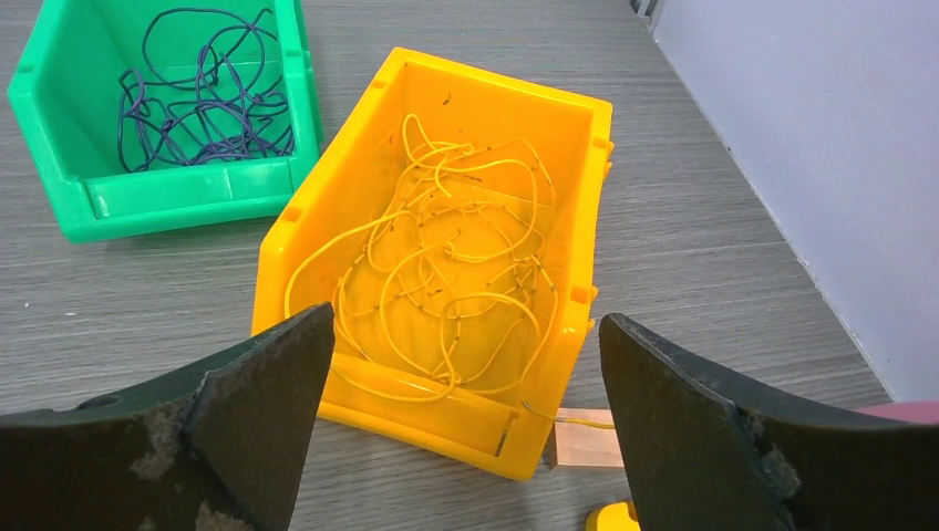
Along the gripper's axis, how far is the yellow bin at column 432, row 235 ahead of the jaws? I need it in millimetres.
110 millimetres
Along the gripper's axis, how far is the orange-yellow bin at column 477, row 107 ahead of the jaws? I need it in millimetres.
146 millimetres
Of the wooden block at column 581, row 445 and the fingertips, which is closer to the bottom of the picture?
the wooden block at column 581, row 445
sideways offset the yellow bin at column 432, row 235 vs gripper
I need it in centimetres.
2.0 centimetres to the left
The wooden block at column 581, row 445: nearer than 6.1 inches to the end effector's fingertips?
yes
